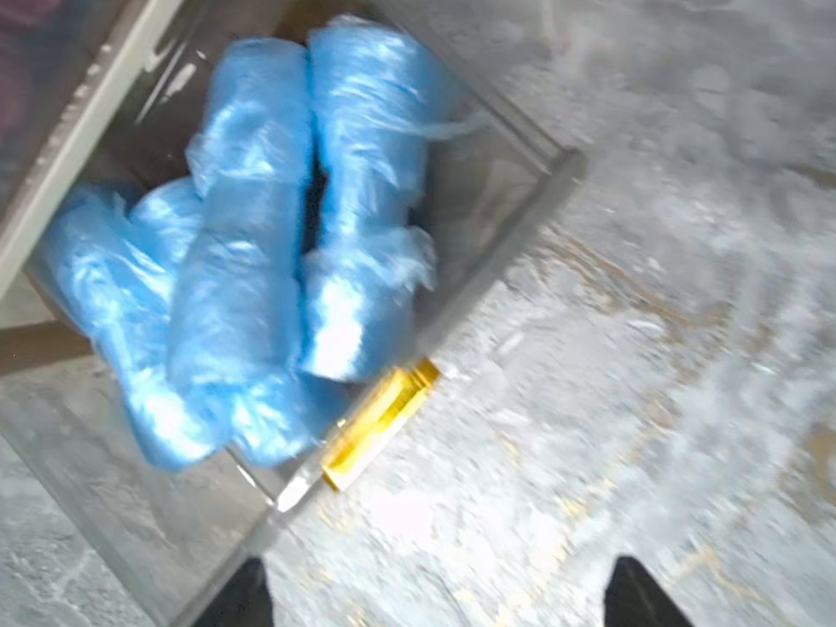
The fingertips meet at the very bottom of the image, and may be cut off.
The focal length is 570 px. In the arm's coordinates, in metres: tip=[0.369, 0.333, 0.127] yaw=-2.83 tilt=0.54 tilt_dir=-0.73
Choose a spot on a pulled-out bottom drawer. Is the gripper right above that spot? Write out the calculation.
Pulled-out bottom drawer: at (544, 210)
Spot straight below the gripper: (541, 419)
Gap right in the picture ~ 0.001 m
Gap up in the picture ~ 0.070 m
Picture right, in the arm's axes = (cos(yaw), sin(yaw)) = (cos(-2.83), sin(-2.83)) = (-0.952, -0.307)
Picture up, in the arm's axes = (-sin(yaw), cos(yaw)) = (0.307, -0.952)
Move = gap right * picture right + gap up * picture up = 0.001 * (-0.952, -0.307) + 0.070 * (0.307, -0.952) = (0.021, -0.067) m
Goal = tip + move = (0.369, 0.333) + (0.021, -0.067) = (0.390, 0.266) m
Distance to move = sqrt(0.021**2 + (-0.067)**2) = 0.070 m
Lined up (within 0.02 m)? 0.070 >= 0.02, so no
